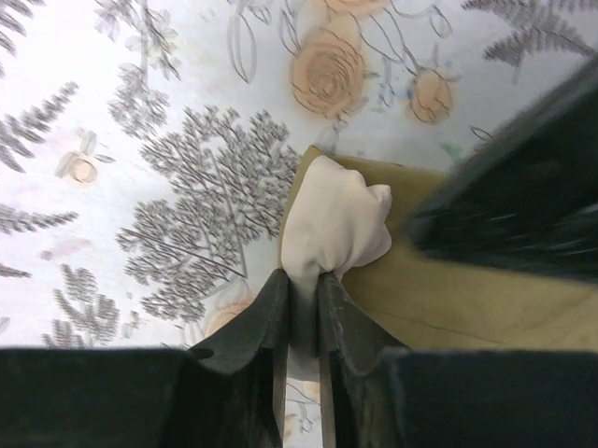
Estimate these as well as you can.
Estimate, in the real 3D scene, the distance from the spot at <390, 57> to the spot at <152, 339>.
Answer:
The vector from the spot at <390, 57> to the spot at <152, 339> has a length of 13.8 cm.
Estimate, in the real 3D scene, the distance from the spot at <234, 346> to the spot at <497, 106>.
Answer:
The vector from the spot at <234, 346> to the spot at <497, 106> has a length of 13.6 cm.
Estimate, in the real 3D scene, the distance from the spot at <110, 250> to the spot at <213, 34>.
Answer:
The vector from the spot at <110, 250> to the spot at <213, 34> has a length of 8.3 cm.
